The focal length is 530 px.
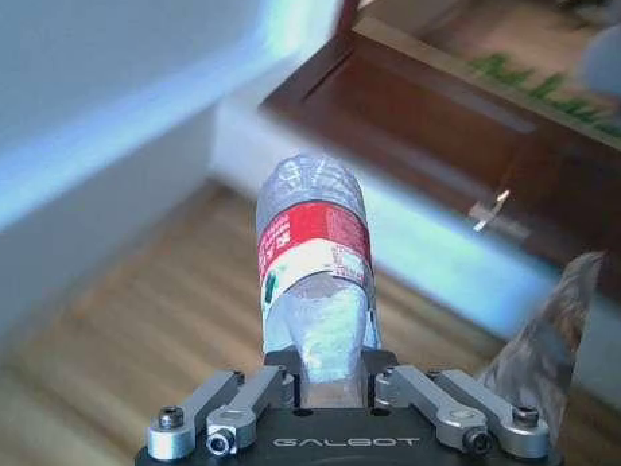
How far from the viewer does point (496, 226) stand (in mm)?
1675

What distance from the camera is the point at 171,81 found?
1655mm

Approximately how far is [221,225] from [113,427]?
897 millimetres

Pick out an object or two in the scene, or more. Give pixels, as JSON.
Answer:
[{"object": "bottle", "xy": [314, 271]}]

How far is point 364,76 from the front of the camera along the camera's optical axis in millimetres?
1830

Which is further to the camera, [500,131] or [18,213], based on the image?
[500,131]

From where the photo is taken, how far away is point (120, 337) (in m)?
1.750

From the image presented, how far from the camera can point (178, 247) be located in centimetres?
204.9

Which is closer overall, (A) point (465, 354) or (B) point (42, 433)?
(B) point (42, 433)

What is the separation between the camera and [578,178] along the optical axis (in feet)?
5.418

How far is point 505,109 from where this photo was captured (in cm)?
176.0

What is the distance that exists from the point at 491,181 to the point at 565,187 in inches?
8.68

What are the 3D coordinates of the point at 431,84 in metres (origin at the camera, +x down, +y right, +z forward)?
(-0.505, 0.410, 1.810)

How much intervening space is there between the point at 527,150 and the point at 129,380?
4.789 feet

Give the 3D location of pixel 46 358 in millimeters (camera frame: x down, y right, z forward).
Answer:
(393, -823, 1630)

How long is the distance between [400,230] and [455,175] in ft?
0.931

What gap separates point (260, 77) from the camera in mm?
1887

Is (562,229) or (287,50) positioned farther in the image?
(287,50)
